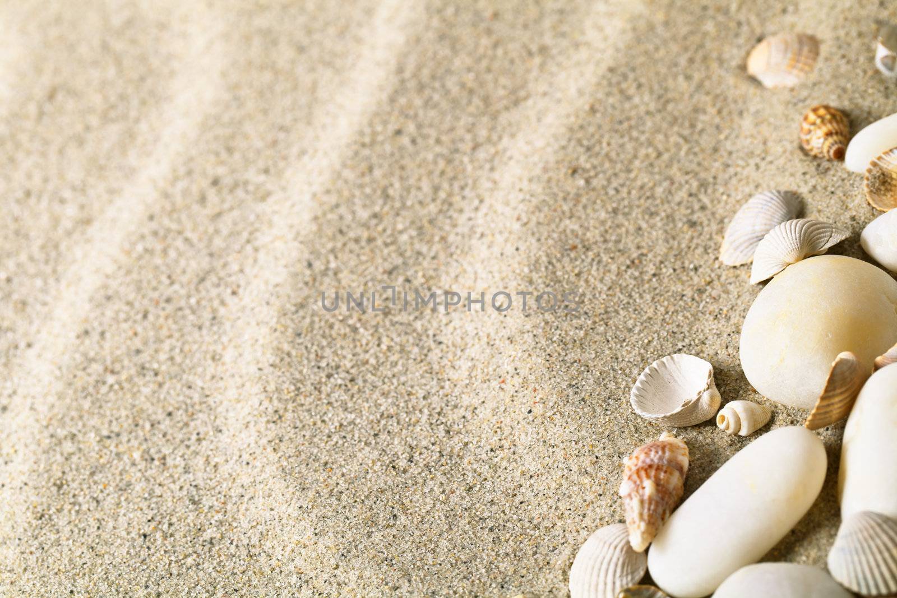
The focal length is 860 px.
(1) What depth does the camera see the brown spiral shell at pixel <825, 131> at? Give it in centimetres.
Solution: 28.8 centimeters
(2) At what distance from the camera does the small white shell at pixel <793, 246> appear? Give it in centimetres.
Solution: 25.8 centimeters
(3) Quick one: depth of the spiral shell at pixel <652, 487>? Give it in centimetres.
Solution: 23.4 centimeters
